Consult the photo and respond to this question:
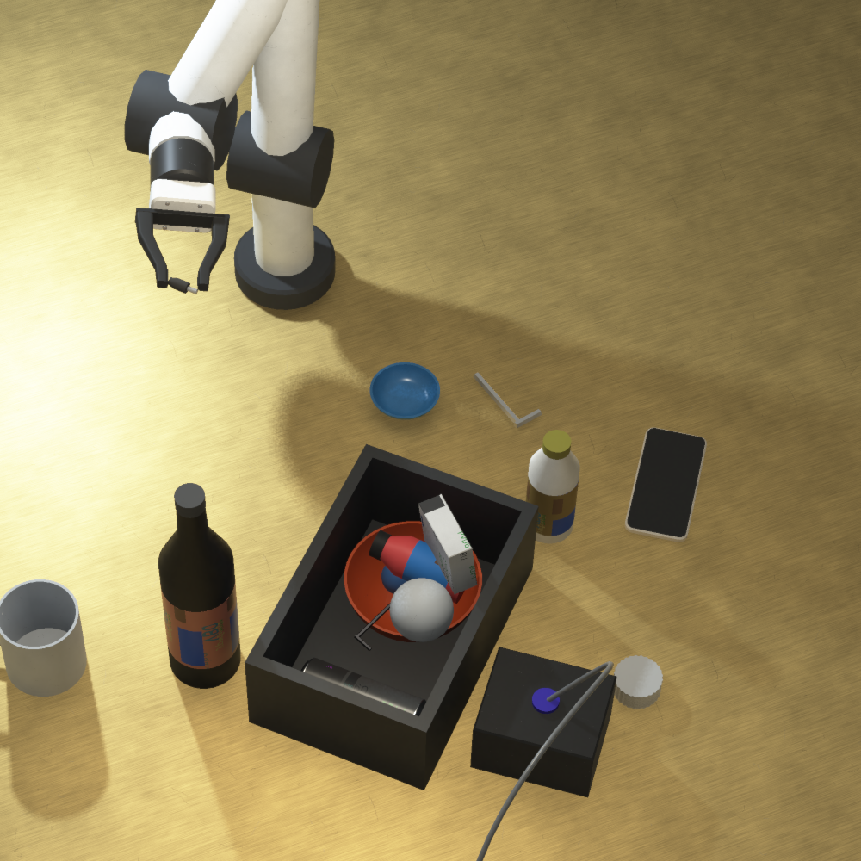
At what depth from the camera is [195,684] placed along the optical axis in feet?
8.800

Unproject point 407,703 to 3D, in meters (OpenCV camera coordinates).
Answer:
(-0.023, 0.281, 2.618)

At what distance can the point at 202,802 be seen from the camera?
260.8 cm

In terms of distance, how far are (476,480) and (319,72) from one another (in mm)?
662

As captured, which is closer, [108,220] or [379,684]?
[379,684]

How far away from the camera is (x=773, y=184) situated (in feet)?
10.280

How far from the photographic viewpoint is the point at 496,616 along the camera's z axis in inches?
105.29

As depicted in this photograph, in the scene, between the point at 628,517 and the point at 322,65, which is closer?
the point at 628,517

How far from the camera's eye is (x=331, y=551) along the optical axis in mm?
2696

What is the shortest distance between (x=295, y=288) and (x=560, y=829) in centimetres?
74.4

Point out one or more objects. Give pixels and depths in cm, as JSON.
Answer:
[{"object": "cap", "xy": [638, 682], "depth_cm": 267.6}, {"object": "bowl", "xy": [405, 391], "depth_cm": 292.5}]

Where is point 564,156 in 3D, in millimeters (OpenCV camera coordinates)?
(166, -340, 3154)

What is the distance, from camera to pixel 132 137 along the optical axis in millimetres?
2748

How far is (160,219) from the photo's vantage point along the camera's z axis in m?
2.652

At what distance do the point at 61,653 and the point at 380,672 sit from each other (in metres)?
0.337

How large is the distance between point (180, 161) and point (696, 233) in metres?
0.717

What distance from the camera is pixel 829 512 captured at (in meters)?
2.840

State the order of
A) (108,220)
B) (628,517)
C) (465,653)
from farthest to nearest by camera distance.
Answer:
(108,220), (628,517), (465,653)
